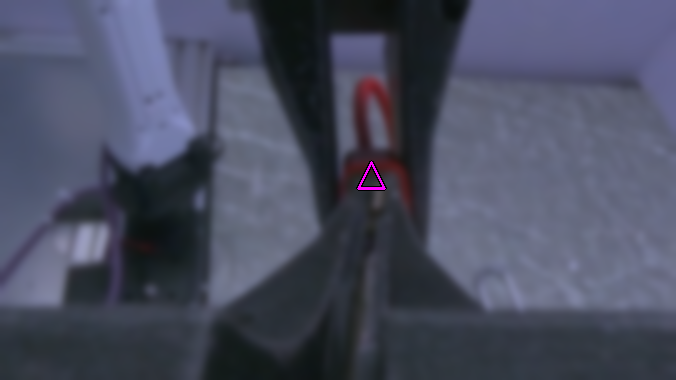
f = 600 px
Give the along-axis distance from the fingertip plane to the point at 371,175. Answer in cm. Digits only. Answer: 1.3
